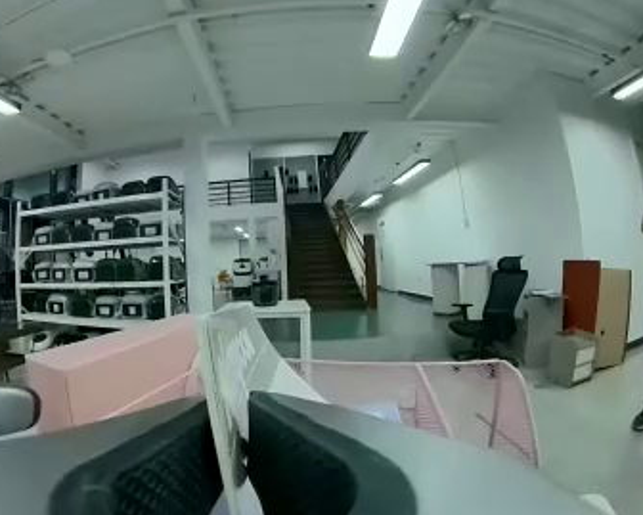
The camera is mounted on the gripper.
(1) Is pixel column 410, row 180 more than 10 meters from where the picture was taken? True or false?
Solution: false
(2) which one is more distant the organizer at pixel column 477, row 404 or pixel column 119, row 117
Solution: I think pixel column 119, row 117.
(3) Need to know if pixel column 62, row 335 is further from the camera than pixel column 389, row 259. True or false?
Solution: false
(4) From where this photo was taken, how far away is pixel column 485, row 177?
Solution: It's roughly 3.60 meters from the lens.
